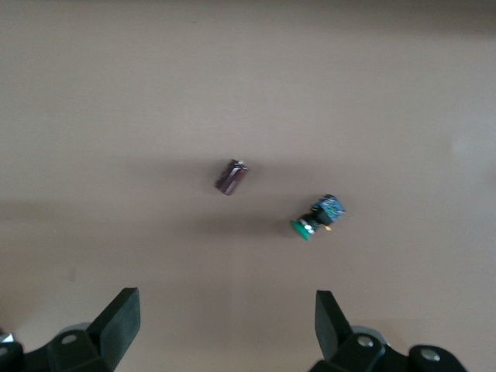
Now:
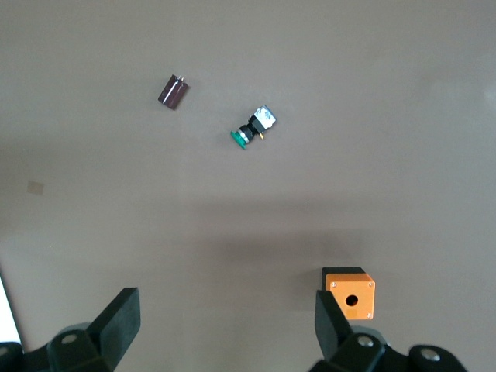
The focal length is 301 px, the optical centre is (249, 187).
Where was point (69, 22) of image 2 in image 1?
[115, 95]
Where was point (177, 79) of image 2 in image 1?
[237, 164]
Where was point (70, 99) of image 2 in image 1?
[113, 179]
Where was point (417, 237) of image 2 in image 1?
[477, 328]
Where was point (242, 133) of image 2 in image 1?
[306, 226]
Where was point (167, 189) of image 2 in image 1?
[218, 277]
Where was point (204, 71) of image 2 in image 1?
[265, 155]
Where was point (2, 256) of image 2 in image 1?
[27, 346]
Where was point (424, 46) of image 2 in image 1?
out of view
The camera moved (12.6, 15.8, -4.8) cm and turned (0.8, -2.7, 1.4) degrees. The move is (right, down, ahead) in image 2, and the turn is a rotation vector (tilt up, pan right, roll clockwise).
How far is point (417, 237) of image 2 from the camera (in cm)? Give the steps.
Same point in image 1: (477, 328)
Lens distortion: small
Without the rotation = (477, 328) rotated by (-0.8, 2.7, -1.4) degrees = (505, 333)
Disparity in y = 333 - 237 = 96 px
Pixels from centre = 333 - 187 = 146 px
Depth = (focal length * move down - pixels from centre * move ahead) / disparity = (301 * 15.8 - 146 * (-4.8)) / 96 = (4755.8 - (-700.8)) / 96 = 5456.6 / 96 = 56.8 cm
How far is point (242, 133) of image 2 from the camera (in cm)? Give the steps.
Same point in image 1: (306, 226)
Lens distortion: small
Without the rotation = (306, 226) rotated by (-0.8, 2.7, -1.4) degrees = (322, 229)
Disparity in y = 229 - 133 = 96 px
Pixels from centre = 229 - 187 = 42 px
Depth = (focal length * move down - pixels from centre * move ahead) / disparity = (301 * 15.8 - 42 * (-4.8)) / 96 = (4755.8 - (-201.6)) / 96 = 4957.4 / 96 = 51.6 cm
